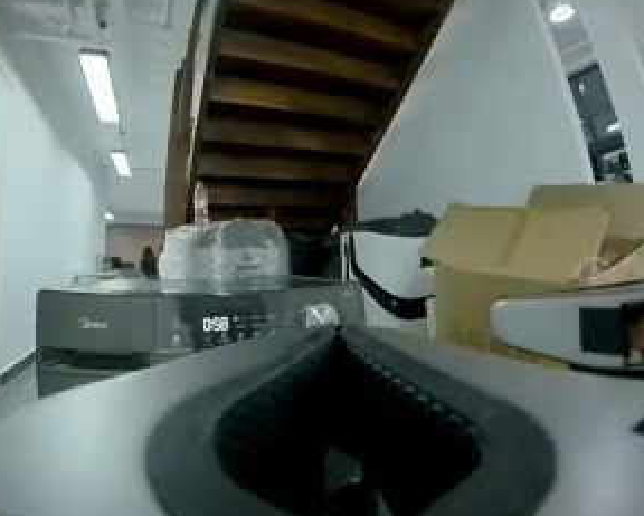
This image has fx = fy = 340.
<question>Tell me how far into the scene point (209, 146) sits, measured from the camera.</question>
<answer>1.96 metres.</answer>
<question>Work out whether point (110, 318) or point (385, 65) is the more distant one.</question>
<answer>Point (385, 65).</answer>
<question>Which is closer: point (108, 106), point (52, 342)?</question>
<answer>Point (52, 342).</answer>
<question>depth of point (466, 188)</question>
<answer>1.69 metres.</answer>
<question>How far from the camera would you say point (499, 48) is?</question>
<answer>1.35 metres.</answer>
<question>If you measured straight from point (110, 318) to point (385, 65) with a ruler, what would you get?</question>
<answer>1.94 metres.</answer>
